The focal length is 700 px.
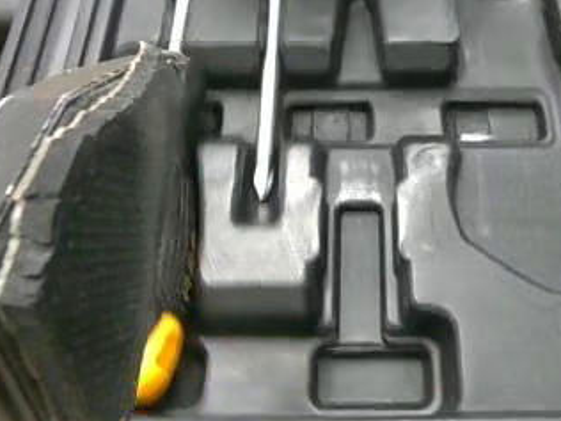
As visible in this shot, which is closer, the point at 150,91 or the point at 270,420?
the point at 150,91

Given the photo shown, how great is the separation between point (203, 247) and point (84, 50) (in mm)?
60

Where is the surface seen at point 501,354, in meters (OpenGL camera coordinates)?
(0.044, -0.028, -0.137)

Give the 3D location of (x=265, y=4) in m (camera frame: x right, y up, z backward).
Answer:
(-0.004, 0.054, -0.181)

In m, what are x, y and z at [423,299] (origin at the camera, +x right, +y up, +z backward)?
(0.030, -0.018, -0.145)

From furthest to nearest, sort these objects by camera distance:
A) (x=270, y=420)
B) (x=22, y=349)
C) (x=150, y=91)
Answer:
(x=270, y=420) > (x=150, y=91) > (x=22, y=349)

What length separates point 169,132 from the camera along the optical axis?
0.093 metres

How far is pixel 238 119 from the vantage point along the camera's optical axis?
177 mm

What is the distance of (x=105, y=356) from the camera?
7.4 centimetres

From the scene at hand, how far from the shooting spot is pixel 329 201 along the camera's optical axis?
0.531ft

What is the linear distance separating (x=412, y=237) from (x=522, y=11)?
7.8 centimetres

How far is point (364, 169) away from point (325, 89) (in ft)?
0.089

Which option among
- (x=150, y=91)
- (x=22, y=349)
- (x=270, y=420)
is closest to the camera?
(x=22, y=349)

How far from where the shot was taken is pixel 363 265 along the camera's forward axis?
0.523 ft

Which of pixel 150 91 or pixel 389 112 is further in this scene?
pixel 389 112

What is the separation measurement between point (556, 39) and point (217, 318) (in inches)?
4.33

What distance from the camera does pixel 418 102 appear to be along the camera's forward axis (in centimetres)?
17.4

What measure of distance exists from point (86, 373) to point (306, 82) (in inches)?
4.80

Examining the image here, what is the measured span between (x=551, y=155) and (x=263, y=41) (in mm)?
77

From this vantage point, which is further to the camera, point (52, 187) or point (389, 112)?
point (389, 112)

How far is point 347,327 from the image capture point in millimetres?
154

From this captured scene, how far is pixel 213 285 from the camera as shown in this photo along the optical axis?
151mm

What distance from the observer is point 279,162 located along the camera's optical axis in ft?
0.542
